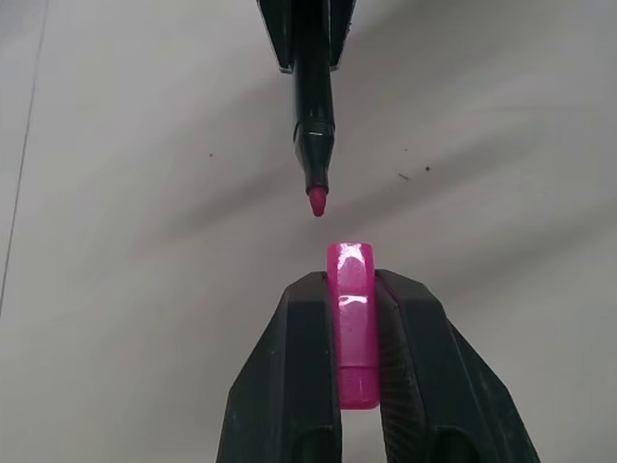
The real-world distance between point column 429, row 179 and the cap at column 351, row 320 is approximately 4.4 inches.
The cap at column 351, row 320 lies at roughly 3.5 inches from the camera.
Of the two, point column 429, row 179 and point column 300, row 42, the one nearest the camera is point column 300, row 42.
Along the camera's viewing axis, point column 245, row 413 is 2.5 inches out.
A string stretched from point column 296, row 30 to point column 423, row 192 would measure 3.3 inches.
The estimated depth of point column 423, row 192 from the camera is 7.2 inches.
